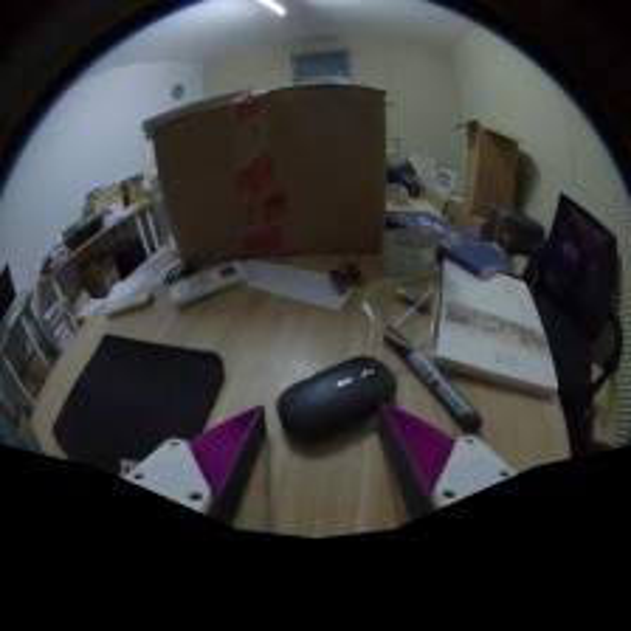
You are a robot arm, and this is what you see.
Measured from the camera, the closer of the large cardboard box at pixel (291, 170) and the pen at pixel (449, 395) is the pen.
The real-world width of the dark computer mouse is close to 4.4 centimetres.
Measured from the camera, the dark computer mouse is 17.5 centimetres away.
